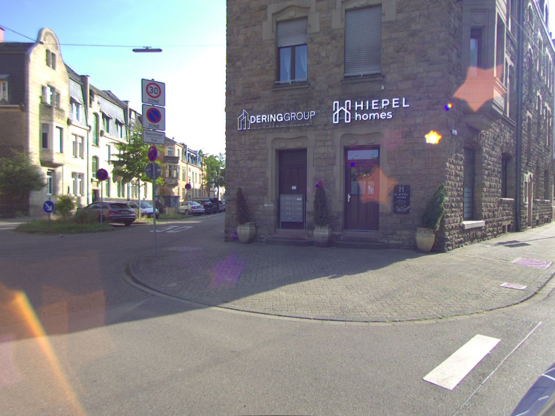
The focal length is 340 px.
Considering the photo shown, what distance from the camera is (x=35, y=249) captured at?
10.5 m

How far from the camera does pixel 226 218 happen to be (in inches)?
470

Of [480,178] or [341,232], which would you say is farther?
[480,178]

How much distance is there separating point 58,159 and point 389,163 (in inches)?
1179

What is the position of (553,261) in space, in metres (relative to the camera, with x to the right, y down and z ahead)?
(7.02, 1.31, 8.81)

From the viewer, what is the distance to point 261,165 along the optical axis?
37.9 ft

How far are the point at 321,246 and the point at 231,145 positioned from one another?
14.9ft

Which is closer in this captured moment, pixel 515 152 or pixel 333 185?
pixel 333 185

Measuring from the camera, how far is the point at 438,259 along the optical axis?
858cm

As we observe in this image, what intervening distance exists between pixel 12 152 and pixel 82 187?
318 inches

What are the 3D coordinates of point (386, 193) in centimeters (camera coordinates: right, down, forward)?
(324, -41, 1026)

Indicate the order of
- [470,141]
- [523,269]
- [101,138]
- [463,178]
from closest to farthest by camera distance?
[523,269]
[463,178]
[470,141]
[101,138]

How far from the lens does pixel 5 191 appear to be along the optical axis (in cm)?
2737

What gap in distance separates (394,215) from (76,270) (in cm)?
841

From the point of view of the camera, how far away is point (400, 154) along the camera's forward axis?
10.1 meters

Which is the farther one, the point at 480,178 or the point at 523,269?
the point at 480,178

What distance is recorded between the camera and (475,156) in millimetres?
12602

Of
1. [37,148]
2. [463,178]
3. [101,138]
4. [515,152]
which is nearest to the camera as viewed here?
[463,178]

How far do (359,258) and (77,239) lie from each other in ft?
36.1

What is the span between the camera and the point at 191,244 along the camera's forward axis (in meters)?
11.2

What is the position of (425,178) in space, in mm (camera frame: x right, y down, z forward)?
(4243, -825, 9915)

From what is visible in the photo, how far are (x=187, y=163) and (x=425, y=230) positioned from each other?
6651 centimetres

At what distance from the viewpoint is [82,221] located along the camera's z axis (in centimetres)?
1757
